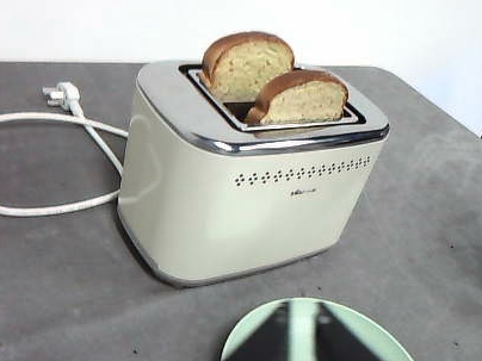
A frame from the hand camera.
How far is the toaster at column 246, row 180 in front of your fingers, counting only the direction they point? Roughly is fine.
Around 34cm forward.
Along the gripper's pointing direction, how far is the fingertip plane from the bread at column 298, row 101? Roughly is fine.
38cm more.
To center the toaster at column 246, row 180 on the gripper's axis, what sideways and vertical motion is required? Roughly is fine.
Move the gripper 5cm left and 7cm down.
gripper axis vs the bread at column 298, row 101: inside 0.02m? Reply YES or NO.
YES
